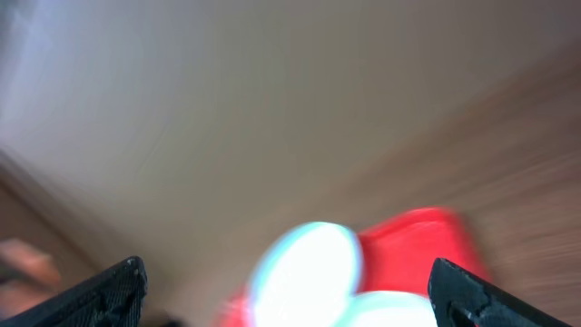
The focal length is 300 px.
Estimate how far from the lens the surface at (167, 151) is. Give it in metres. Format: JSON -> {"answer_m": 0.760}
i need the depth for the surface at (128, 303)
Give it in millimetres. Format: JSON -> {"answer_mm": 85}
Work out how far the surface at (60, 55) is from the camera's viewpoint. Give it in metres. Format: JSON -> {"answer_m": 0.684}
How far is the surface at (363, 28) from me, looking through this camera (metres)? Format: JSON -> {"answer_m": 0.501}
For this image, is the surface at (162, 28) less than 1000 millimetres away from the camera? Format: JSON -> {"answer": true}
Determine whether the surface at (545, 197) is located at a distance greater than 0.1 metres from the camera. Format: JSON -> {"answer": true}
